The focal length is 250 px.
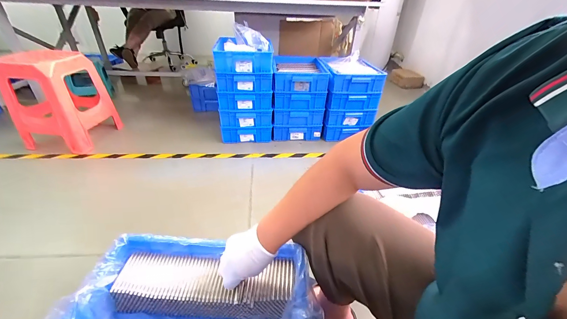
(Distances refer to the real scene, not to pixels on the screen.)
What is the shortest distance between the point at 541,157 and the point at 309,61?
1615 millimetres

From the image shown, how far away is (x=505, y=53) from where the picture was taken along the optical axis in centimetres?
21.3

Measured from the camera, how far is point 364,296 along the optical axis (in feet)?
1.433

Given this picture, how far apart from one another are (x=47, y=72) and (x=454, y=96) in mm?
1433

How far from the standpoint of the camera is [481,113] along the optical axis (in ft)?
0.683

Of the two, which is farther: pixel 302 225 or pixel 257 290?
pixel 257 290

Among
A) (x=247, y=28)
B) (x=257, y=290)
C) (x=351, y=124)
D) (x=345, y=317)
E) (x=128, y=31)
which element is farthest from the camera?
(x=128, y=31)

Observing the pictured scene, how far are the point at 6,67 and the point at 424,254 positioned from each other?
5.223 feet

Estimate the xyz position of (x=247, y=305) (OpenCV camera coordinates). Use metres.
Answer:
(-0.070, 0.284, 0.494)

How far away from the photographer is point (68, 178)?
1052 mm

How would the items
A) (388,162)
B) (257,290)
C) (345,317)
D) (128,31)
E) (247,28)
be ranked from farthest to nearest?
(128,31)
(247,28)
(345,317)
(257,290)
(388,162)

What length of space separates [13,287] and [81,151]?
0.676 meters

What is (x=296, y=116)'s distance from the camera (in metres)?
1.442

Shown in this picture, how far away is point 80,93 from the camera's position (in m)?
1.624

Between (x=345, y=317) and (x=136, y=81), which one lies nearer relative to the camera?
(x=345, y=317)

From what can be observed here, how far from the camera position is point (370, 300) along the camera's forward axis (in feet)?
1.426

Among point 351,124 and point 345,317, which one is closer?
point 345,317

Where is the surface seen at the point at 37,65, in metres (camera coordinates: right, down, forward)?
(-0.996, -0.381, 1.027)

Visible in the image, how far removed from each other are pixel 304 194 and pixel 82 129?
1.288 metres

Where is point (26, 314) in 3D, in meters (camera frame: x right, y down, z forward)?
(-0.765, 0.462, 0.755)

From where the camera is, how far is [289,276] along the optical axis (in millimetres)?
530

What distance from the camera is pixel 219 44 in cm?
131.4

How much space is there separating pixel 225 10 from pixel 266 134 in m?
0.708
